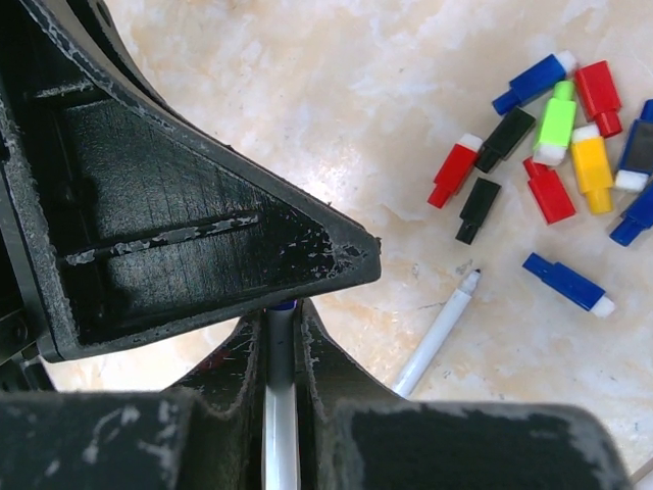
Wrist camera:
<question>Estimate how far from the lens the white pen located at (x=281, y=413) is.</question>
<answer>11.5 cm</answer>
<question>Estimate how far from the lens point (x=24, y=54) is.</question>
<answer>9.3 cm</answer>
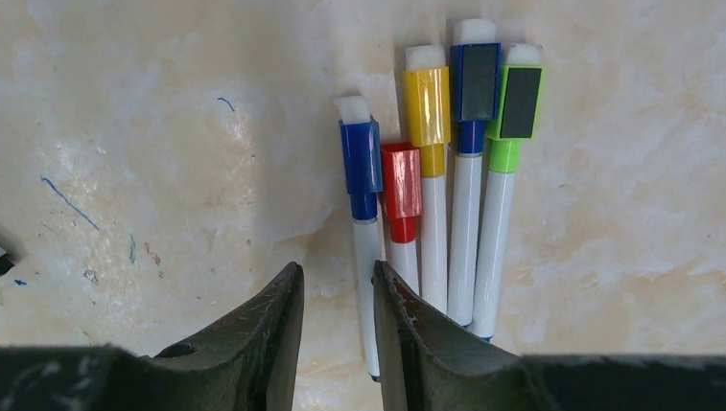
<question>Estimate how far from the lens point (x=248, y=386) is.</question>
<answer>6.3 cm</answer>
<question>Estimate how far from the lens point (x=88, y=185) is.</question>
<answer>13.9 cm</answer>
